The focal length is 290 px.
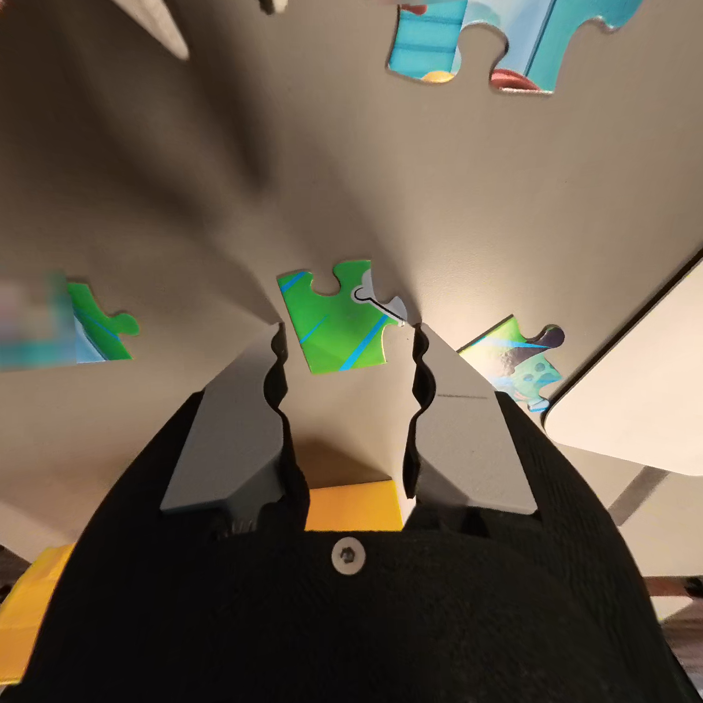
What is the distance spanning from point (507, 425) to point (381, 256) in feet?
0.286

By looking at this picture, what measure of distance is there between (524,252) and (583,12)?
0.237 ft

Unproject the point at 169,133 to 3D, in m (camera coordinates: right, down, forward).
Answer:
(-0.067, -0.080, 0.108)

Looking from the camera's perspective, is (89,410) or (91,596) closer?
(91,596)

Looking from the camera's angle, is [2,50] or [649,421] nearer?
[2,50]

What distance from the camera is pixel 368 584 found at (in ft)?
0.154

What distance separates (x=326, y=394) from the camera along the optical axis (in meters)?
0.181

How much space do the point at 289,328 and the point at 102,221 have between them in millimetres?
90

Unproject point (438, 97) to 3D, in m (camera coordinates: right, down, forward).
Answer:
(0.030, -0.088, 0.102)

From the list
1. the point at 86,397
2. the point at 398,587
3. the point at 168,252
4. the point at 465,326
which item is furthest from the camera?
the point at 86,397

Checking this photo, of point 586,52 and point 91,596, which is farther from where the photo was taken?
point 586,52

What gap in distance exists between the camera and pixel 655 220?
0.403 ft

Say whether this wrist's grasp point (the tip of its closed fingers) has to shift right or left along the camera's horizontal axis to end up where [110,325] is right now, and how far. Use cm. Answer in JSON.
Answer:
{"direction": "left", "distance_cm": 12.5}

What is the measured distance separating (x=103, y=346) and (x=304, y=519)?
168 millimetres

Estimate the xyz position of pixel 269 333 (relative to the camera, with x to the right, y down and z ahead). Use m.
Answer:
(-0.034, -0.008, 0.122)

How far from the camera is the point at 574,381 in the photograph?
174 millimetres

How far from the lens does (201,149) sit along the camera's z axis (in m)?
0.111

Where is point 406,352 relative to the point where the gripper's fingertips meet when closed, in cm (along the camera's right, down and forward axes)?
(3.1, 1.4, 1.0)

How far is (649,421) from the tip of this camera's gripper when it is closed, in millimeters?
199

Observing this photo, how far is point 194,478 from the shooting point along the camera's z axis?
0.067 metres

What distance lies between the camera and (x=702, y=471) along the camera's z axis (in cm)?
21.4

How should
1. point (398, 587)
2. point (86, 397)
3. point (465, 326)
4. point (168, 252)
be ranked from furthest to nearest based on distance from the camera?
point (86, 397) > point (465, 326) > point (168, 252) > point (398, 587)

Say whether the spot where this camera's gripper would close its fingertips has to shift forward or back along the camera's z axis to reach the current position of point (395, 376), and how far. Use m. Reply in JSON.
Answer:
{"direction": "forward", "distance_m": 0.019}

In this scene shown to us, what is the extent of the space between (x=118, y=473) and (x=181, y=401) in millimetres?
107

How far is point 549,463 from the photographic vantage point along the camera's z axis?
70 millimetres

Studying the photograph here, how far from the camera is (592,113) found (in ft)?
0.340

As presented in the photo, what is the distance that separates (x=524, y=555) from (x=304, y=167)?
13.3 centimetres
